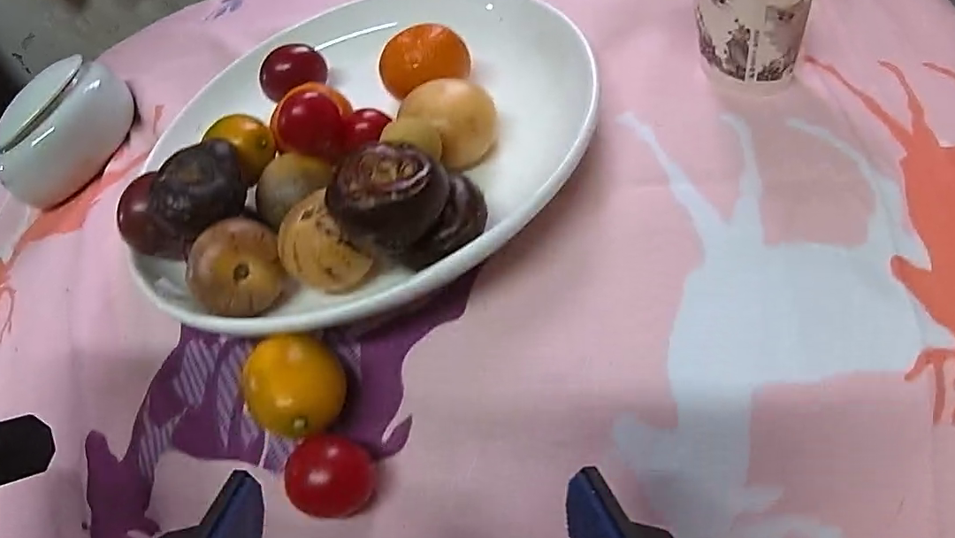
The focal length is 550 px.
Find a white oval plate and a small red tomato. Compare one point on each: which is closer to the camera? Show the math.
White oval plate: pixel (537, 26), depth ≈ 25.0 cm
Small red tomato: pixel (329, 477), depth ≈ 17.0 cm
Comparison: 17.0 < 25.0
Closer: small red tomato
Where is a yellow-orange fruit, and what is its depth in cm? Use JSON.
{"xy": [294, 383], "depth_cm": 17.9}
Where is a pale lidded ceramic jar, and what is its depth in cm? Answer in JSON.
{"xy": [63, 133], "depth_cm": 33.3}
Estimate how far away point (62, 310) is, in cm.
29.8
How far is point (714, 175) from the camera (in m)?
0.198
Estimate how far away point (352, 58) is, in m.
0.308
